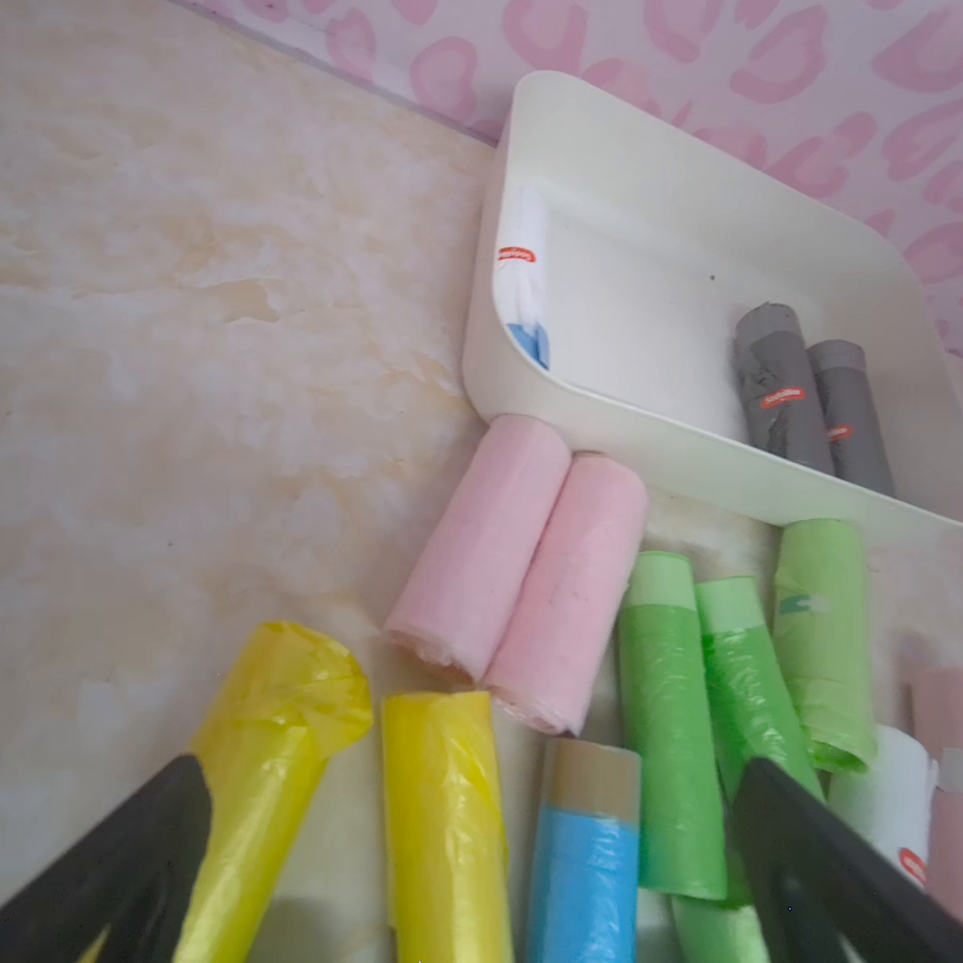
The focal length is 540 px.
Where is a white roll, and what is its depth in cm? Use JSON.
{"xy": [880, 800], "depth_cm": 27.7}
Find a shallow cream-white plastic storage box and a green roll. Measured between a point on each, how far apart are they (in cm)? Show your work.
Shallow cream-white plastic storage box: at (682, 238), depth ~ 46.3 cm
Green roll: at (682, 867), depth ~ 22.8 cm
Offset across the image ~ 36.1 cm
Depth offset = 46.3 - 22.8 = 23.5 cm
Total distance = sqrt(offset across the image**2 + depth offset**2) = sqrt(36.1**2 + 23.5**2) = 43.1 cm
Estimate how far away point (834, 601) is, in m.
0.314
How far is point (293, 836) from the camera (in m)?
0.191
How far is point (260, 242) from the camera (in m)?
0.328
